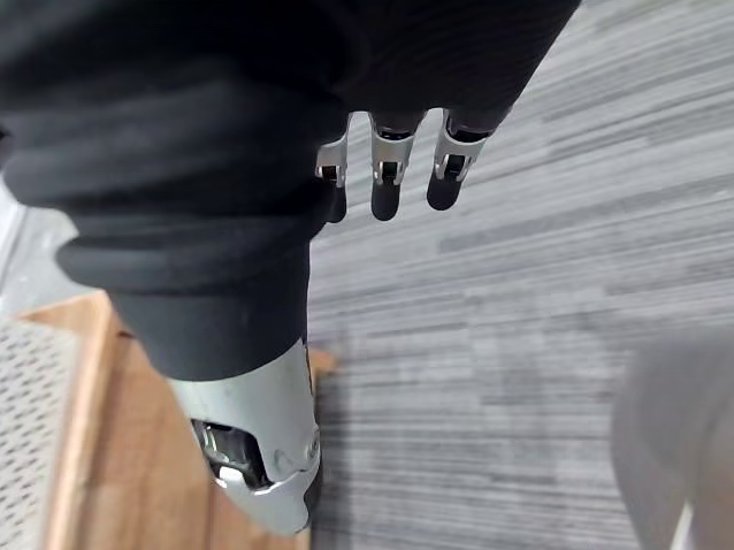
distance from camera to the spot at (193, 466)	31.9cm
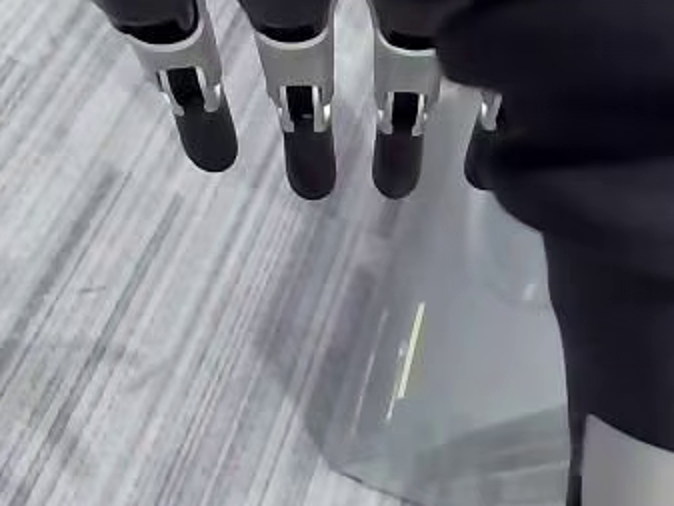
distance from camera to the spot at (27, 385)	56.2cm
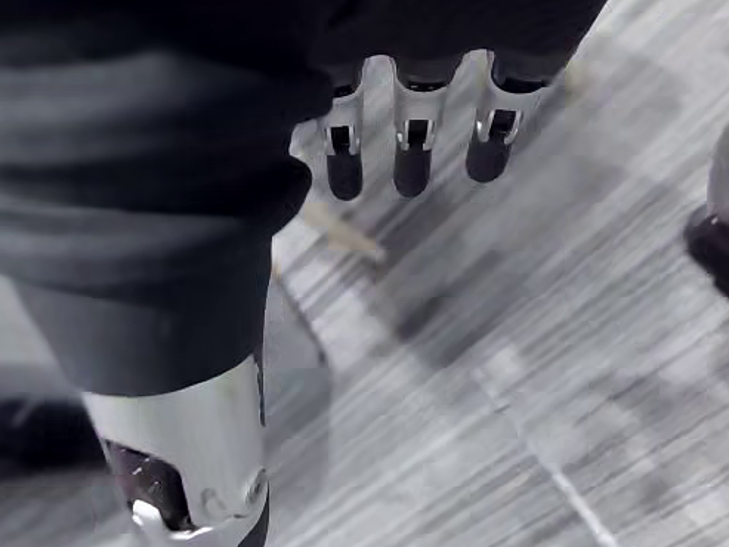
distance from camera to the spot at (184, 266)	4.8cm
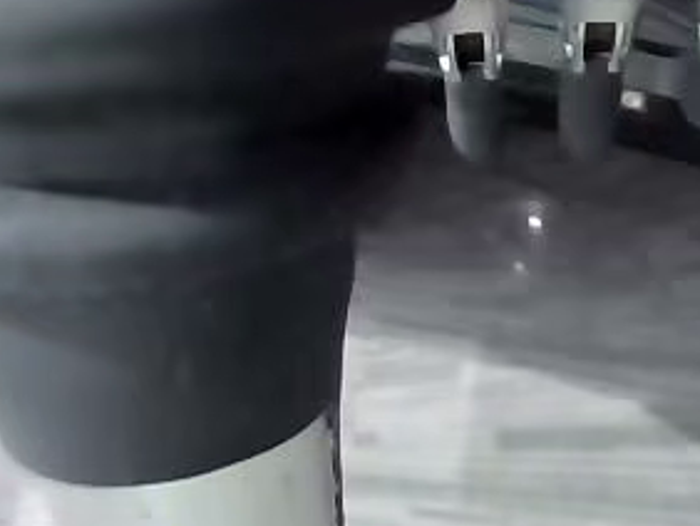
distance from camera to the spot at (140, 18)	4.3cm
